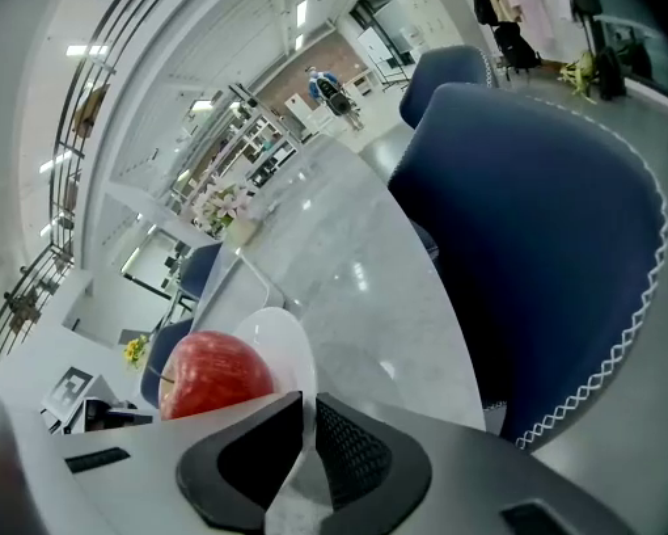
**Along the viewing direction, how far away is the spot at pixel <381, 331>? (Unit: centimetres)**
17.6 cm

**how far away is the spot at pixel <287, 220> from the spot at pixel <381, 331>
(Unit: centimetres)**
36.6 cm

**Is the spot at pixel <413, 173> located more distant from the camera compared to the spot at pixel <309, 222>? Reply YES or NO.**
NO

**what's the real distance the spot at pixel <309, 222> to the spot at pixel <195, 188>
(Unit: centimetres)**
282.5 cm

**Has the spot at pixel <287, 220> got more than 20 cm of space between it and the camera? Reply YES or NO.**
YES

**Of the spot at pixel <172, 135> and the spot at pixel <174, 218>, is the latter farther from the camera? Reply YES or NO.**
YES

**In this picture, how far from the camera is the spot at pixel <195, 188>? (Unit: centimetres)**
228.5 cm

